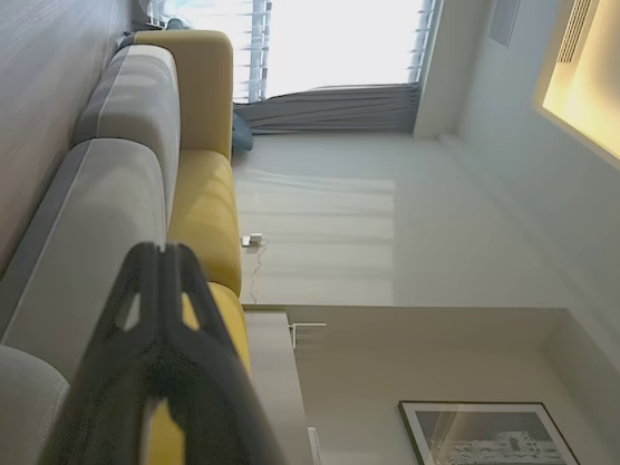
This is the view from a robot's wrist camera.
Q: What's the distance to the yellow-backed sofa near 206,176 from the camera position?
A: 2848 mm or so.
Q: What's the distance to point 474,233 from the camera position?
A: 3520 mm or so.
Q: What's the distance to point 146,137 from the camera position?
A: 1904 mm or so.
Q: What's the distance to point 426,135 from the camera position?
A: 4721 mm or so.
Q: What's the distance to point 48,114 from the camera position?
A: 1595 mm or so.
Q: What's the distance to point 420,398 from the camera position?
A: 2728 mm or so.
